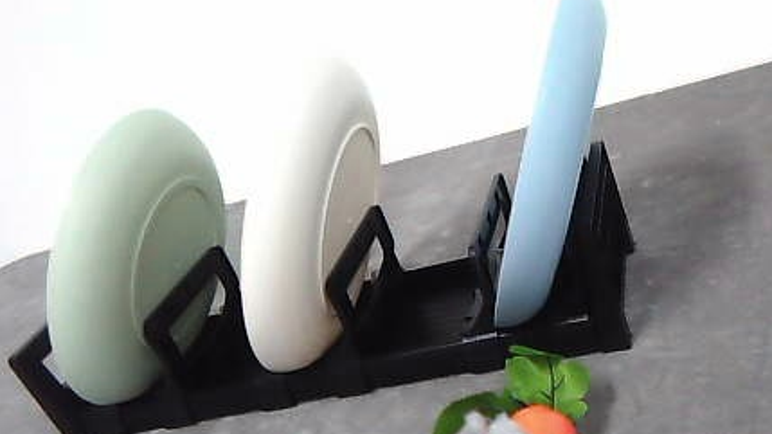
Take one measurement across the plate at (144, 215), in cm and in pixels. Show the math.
Actual span: about 17.1 cm
Opposite edges: (66, 380), (188, 129)
Span in the image = sqrt((188 - 66)^2 + (380 - 129)^2) = 279 px
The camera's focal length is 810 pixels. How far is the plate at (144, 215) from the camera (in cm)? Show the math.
Depth = focal length * actual span / span in the image = 810 * 17.1 / 279 = 49.6 cm
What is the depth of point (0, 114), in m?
0.905
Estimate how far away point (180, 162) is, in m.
0.510
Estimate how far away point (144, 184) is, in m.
0.473
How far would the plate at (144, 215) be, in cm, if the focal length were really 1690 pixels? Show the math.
Depth = focal length * actual span / span in the image = 1690 * 17.1 / 279 = 103.6 cm
